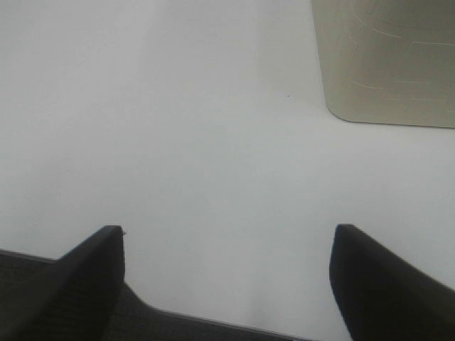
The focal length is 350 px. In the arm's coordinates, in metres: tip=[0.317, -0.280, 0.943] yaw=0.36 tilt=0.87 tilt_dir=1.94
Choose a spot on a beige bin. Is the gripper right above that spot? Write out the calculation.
Beige bin: at (387, 61)
Spot straight below the gripper: (224, 313)
Error right in the picture ≈ 0.148 m
Error up in the picture ≈ 0.204 m
Picture right, in the arm's axes = (cos(yaw), sin(yaw)) = (cos(0.36), sin(0.36)) = (0.936, 0.352)
Picture up, in the arm's axes = (-sin(yaw), cos(yaw)) = (-0.352, 0.936)
Move = error right * picture right + error up * picture up = 0.148 * (0.936, 0.352) + 0.204 * (-0.352, 0.936) = (0.067, 0.243) m
Goal = tip + move = (0.317, -0.280) + (0.067, 0.243) = (0.384, -0.037) m
Length of the move = sqrt(0.067^2 + 0.243^2) = 0.252 m
Lined up (within 0.02 m)? 0.252 >= 0.02, so no
